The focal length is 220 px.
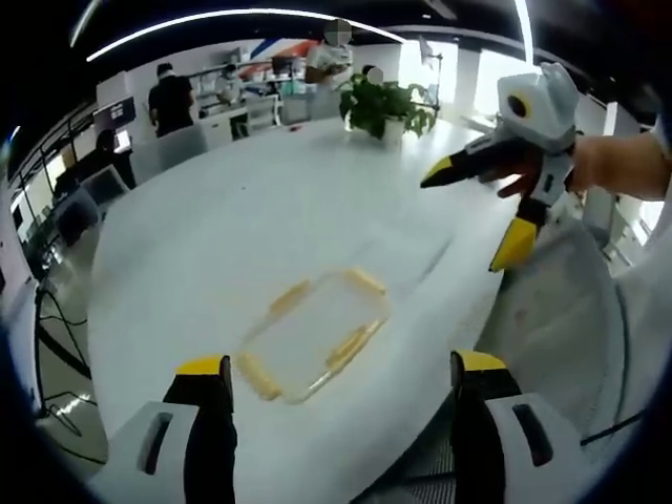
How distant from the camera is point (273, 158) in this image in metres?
0.685

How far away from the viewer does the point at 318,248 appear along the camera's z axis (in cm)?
36.2

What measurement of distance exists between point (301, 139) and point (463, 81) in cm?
547.3

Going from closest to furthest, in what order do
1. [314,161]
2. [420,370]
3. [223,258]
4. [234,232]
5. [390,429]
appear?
[390,429] → [420,370] → [223,258] → [234,232] → [314,161]

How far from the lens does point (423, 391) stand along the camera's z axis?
0.655 feet

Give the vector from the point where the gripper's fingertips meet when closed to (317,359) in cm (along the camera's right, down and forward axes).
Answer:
(-2.5, 7.0, 10.6)

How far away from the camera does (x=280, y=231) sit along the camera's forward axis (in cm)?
39.2

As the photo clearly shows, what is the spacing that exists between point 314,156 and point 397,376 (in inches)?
26.14

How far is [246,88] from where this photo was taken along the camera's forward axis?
11.552 ft

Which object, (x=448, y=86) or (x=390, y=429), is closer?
(x=390, y=429)

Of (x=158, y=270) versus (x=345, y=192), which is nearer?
(x=158, y=270)

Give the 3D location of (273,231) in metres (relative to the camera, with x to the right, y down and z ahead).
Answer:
(-0.125, -0.038, 0.392)

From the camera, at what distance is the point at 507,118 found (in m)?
0.145

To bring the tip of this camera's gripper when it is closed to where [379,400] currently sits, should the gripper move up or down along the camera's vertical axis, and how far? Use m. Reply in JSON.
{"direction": "down", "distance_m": 0.105}

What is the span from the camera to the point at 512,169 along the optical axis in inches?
6.94

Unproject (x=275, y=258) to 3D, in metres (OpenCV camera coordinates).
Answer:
(-0.106, 0.010, 0.344)

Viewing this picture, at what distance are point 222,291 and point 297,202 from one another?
0.252m

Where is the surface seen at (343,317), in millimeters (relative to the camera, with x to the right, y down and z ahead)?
(2, 81, 271)

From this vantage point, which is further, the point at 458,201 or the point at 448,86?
the point at 448,86

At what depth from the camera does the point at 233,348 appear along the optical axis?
0.232 metres

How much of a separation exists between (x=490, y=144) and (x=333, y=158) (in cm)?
56.0

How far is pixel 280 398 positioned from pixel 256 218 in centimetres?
33.6

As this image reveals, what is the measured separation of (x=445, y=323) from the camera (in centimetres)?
26.1

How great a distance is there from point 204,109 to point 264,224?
4.901 meters

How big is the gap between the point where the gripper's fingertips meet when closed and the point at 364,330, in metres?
0.117

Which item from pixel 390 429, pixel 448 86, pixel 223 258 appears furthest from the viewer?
pixel 448 86

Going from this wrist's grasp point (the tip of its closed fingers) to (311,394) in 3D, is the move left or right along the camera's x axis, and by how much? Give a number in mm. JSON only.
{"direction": "left", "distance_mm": 30}
